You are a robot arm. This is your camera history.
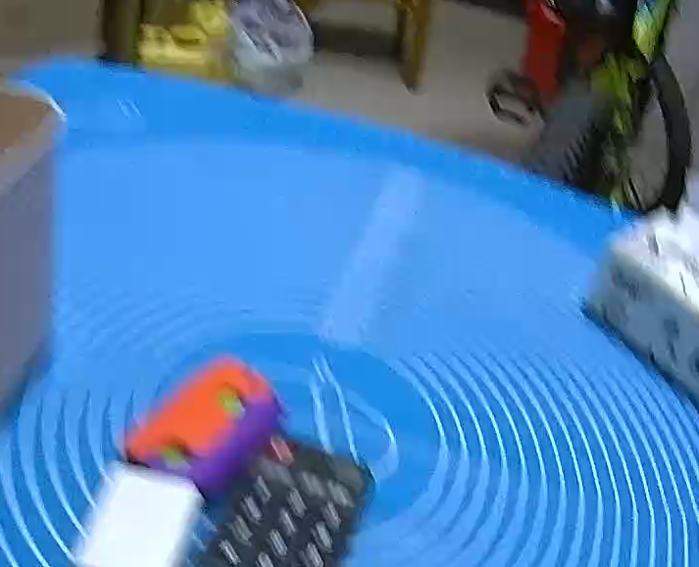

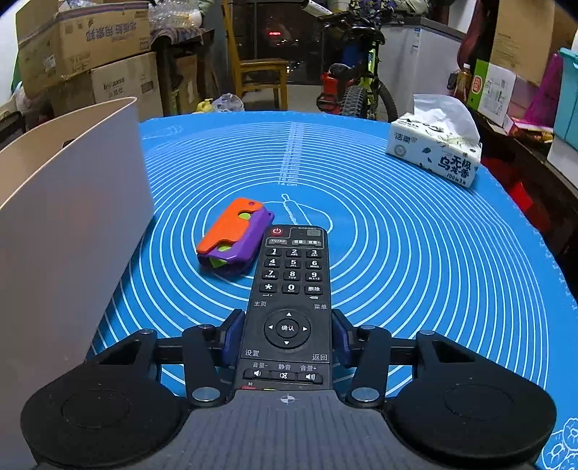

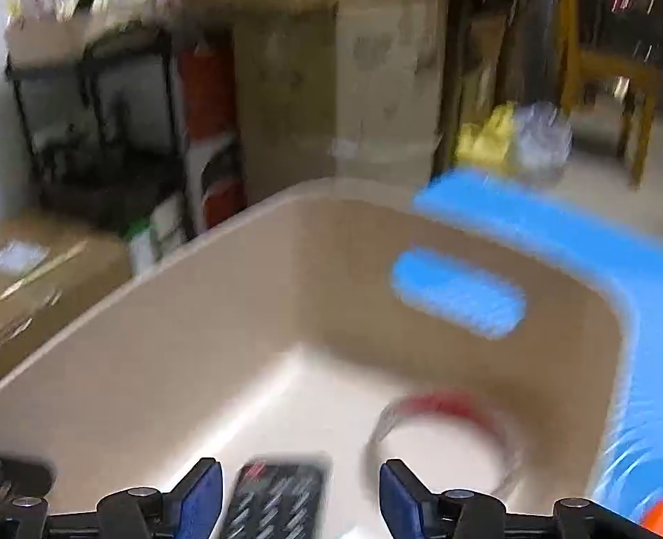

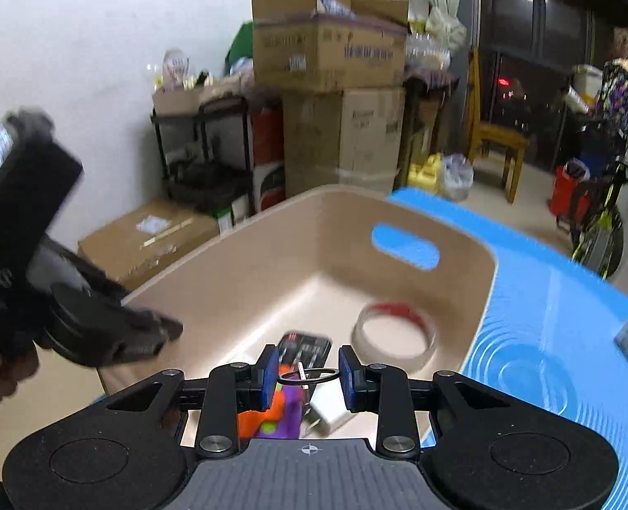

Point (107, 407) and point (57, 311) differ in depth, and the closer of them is point (107, 407).
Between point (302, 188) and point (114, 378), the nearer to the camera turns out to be point (114, 378).
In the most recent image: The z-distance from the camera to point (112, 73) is 775 millimetres.
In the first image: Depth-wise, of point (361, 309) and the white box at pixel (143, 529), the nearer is the white box at pixel (143, 529).
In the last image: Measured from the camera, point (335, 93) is 799 millimetres away.
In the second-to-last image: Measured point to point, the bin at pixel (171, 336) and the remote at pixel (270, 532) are 108 millimetres apart.
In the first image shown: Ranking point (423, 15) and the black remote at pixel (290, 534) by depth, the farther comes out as point (423, 15).
